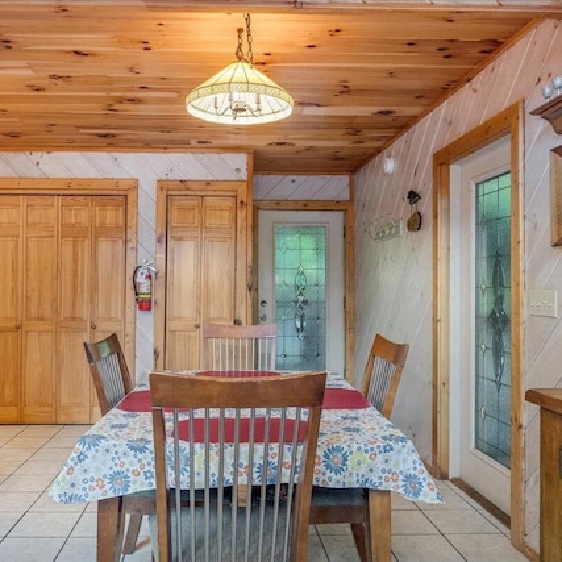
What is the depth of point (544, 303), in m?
2.205
